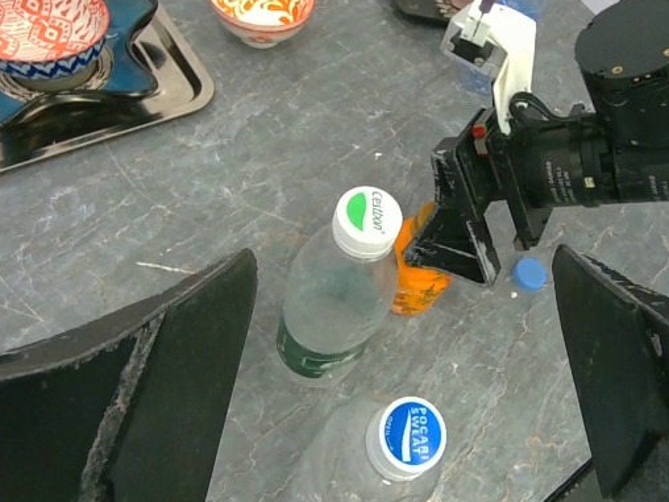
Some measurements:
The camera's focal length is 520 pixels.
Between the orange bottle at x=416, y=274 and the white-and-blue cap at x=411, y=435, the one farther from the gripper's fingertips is the orange bottle.
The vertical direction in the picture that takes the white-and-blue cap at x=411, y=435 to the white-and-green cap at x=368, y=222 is up.
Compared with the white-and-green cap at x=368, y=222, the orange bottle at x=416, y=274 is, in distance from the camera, farther.
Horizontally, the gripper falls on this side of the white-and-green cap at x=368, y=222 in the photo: right
